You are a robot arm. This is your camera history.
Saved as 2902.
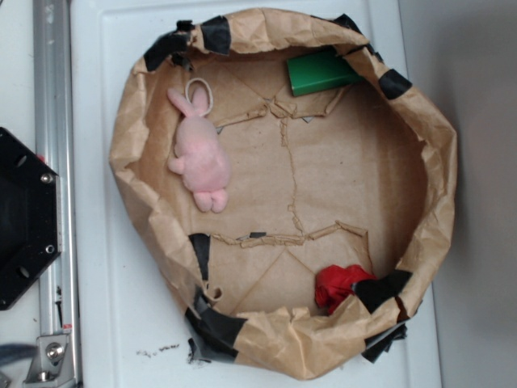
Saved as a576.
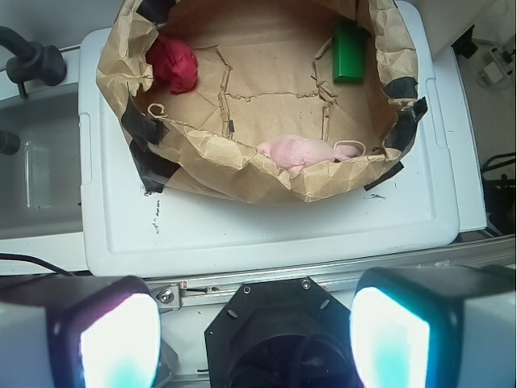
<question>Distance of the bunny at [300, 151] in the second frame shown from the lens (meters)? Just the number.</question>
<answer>0.262</answer>
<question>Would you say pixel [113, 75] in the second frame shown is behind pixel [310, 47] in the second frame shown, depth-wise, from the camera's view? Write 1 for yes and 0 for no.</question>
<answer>0</answer>
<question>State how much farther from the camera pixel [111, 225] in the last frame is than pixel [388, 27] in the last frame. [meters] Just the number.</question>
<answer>0.101</answer>
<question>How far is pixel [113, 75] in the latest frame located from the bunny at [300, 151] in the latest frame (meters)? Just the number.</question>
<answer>0.177</answer>
